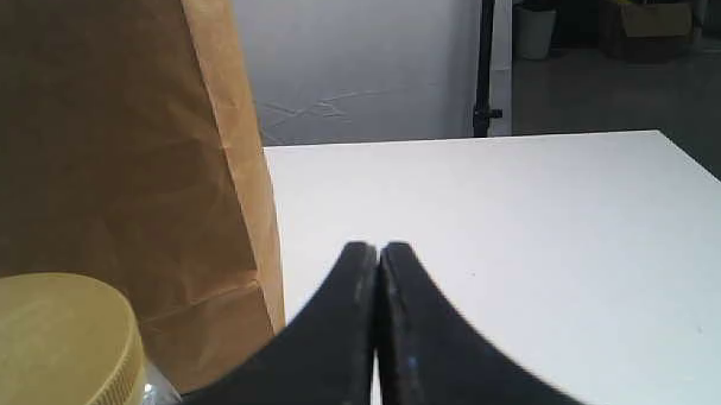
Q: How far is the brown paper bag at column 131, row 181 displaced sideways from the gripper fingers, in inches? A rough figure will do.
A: The lateral move that lines the hand up with the brown paper bag at column 131, row 181 is 5 inches left.
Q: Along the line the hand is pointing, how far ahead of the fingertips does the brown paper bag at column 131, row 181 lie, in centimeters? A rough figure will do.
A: Looking down the gripper's axis, the fingertips are behind the brown paper bag at column 131, row 181 by 18 centimeters.
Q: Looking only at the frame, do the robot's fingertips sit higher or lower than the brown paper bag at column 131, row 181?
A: In the frame, the robot's fingertips appear lower than the brown paper bag at column 131, row 181.
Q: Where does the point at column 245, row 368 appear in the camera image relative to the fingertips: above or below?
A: In the camera image, the point at column 245, row 368 is below the fingertips.
